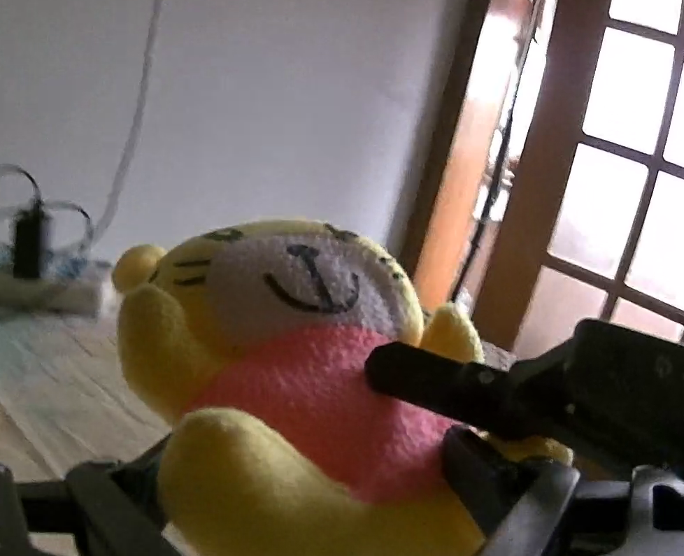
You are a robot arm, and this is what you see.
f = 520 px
* **camera range to the spot at (499, 150):** 139.7 cm
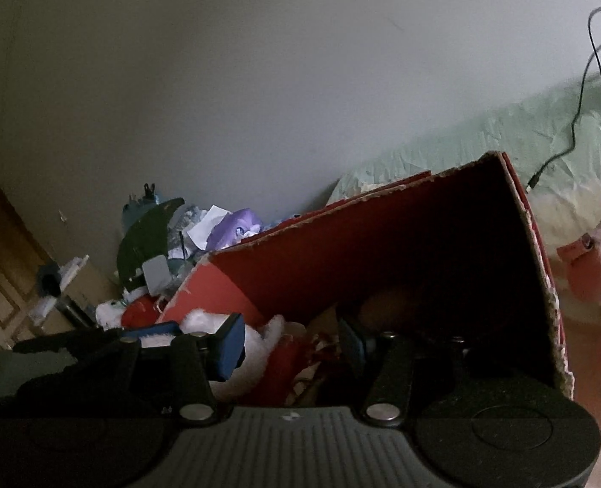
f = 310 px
* **camera range to the spot at (284, 53):** 55.3 cm
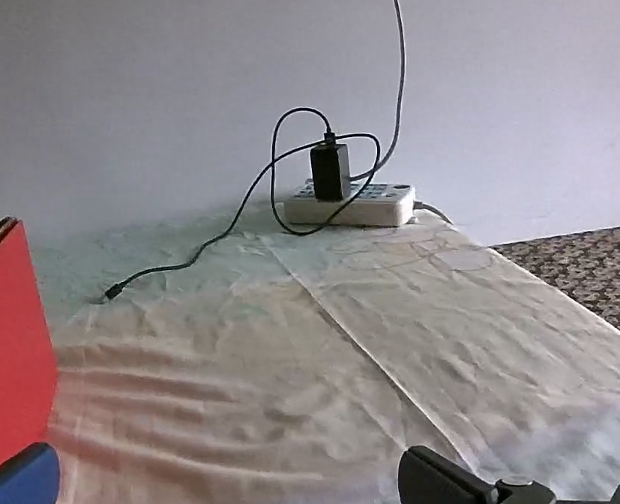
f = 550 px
* **camera range to the spot at (211, 307):** 49.5 cm
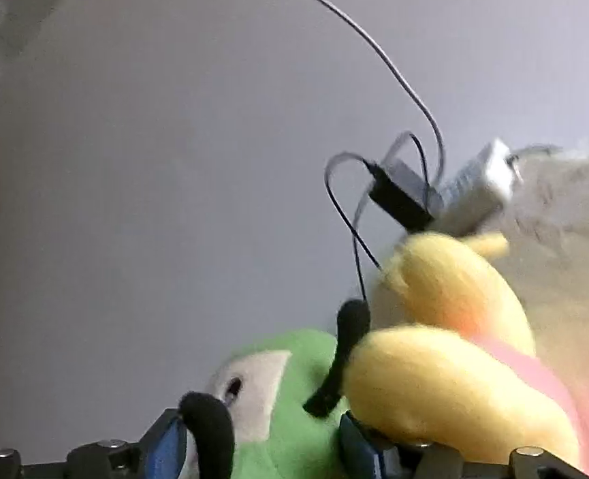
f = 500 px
* **camera range to the spot at (221, 143):** 67.8 cm
